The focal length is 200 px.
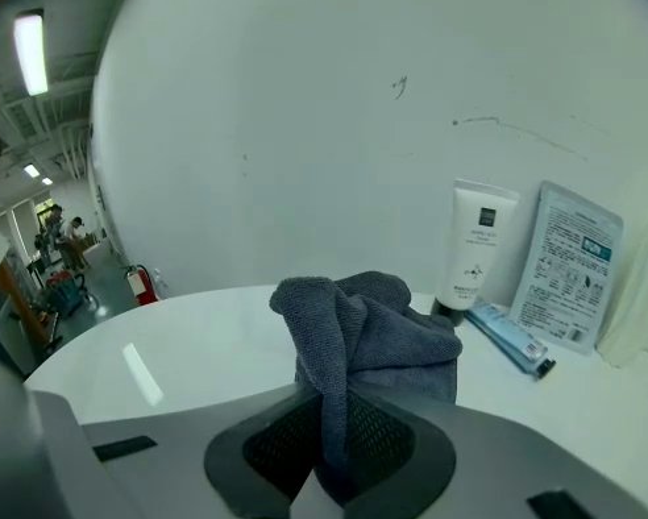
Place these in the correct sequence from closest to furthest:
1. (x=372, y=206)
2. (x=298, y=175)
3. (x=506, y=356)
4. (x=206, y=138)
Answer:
(x=506, y=356) → (x=372, y=206) → (x=298, y=175) → (x=206, y=138)

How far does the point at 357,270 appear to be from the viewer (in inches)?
10.58

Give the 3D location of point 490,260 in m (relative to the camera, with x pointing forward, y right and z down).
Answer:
(0.122, 0.125, -0.003)

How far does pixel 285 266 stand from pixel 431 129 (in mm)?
285

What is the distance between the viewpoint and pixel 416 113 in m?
0.166

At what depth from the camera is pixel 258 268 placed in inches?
15.34

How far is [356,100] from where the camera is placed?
191 mm

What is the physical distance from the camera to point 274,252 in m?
0.346

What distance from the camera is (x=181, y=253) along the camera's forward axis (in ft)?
2.014

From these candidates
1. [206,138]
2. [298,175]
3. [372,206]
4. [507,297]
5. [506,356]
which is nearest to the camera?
[506,356]

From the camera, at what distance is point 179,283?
0.761 metres

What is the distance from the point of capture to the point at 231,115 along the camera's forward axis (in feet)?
0.953

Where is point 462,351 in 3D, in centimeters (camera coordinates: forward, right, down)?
(12.6, 11.1, 7.1)

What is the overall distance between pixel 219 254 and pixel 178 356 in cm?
36.3

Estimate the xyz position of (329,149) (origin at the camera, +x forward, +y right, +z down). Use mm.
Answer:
(229, 6, -134)

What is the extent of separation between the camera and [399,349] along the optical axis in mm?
101

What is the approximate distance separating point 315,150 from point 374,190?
92mm

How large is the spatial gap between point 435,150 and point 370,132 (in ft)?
0.232

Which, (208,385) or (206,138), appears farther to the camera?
(206,138)

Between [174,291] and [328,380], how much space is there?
110.0 centimetres

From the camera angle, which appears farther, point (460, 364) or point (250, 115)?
point (250, 115)

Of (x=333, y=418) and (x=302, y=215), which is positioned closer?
(x=333, y=418)

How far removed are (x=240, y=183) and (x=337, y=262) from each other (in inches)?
8.77
